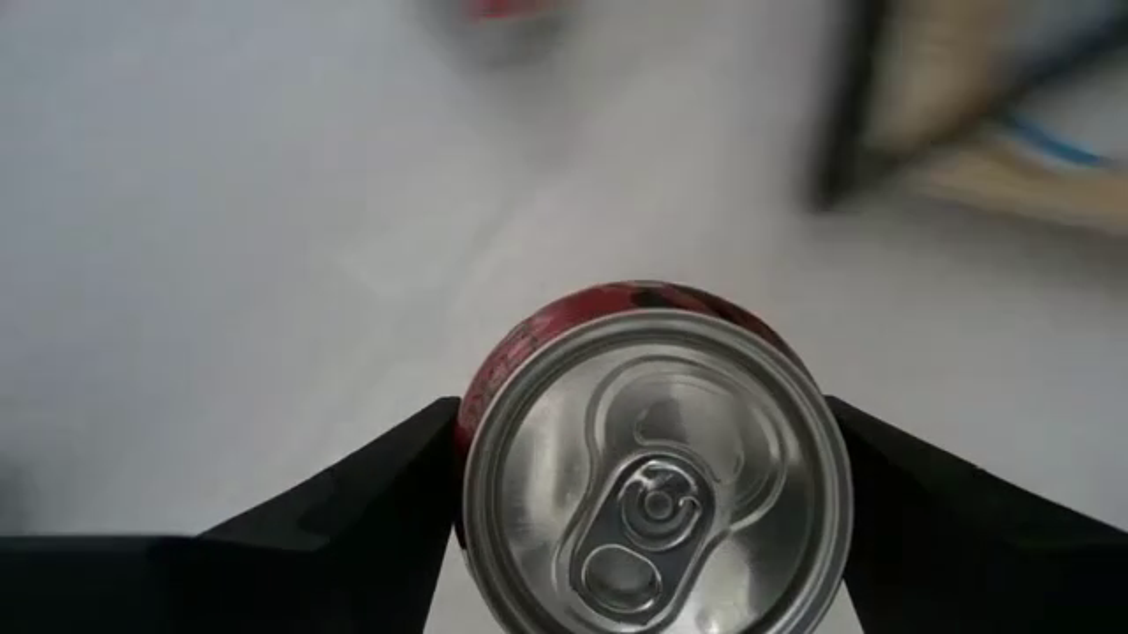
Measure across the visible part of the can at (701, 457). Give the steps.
Real span ≈ 5.2 cm
Edges: (462, 457), (846, 457)
Span in the image = 846 − 462 = 384 px
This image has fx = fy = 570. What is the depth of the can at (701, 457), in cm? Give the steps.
Depth = focal length × real span / span in the image = 570 × 5.2 / 384 = 7.7 cm
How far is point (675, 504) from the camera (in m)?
0.077
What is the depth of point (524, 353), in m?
0.080
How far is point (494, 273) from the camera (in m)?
0.201
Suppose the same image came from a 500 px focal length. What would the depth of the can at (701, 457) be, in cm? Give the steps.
Depth = focal length × real span / span in the image = 500 × 5.2 / 384 = 6.8 cm
